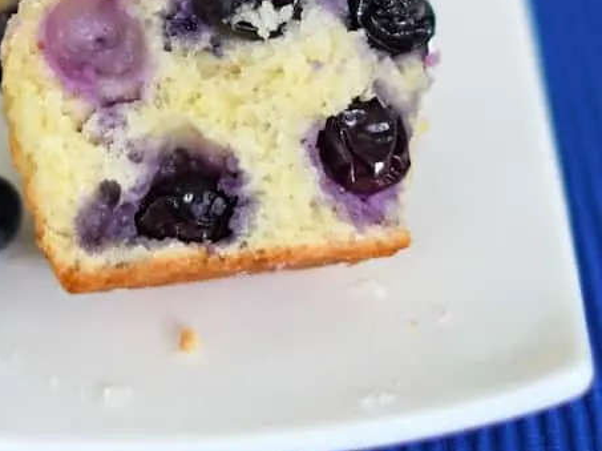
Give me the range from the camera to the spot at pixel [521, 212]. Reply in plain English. Roughly 13.3 inches from the viewpoint.
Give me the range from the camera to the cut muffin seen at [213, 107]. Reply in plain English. Roughly 12.6 inches from the viewpoint.
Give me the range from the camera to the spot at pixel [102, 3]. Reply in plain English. Roughly 12.6 inches from the viewpoint.
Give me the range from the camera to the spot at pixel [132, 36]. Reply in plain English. Roughly 12.6 inches from the viewpoint.
